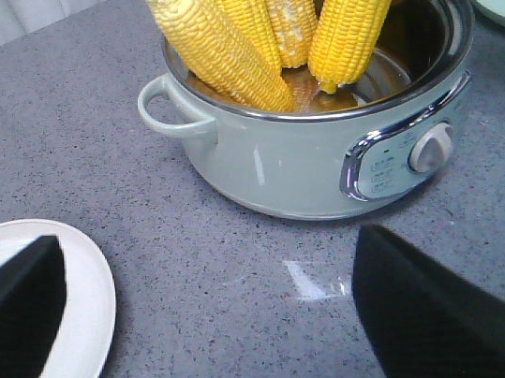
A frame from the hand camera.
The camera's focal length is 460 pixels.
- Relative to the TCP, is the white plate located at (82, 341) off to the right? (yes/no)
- No.
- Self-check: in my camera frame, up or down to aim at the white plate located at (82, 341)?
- Down.
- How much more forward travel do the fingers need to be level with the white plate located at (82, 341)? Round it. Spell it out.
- Seven inches.
